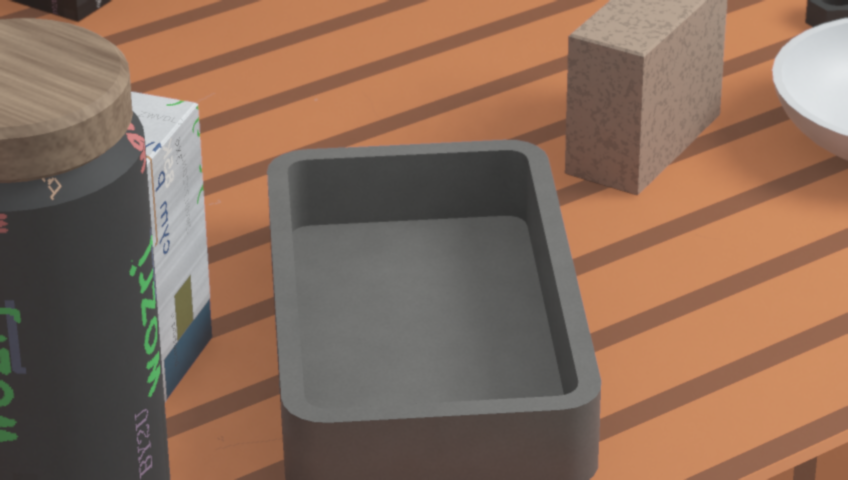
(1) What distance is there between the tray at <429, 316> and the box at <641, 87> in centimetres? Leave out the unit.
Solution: 11
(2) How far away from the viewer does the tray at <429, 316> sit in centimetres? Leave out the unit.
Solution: 80
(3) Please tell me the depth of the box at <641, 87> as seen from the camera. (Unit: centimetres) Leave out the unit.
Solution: 84
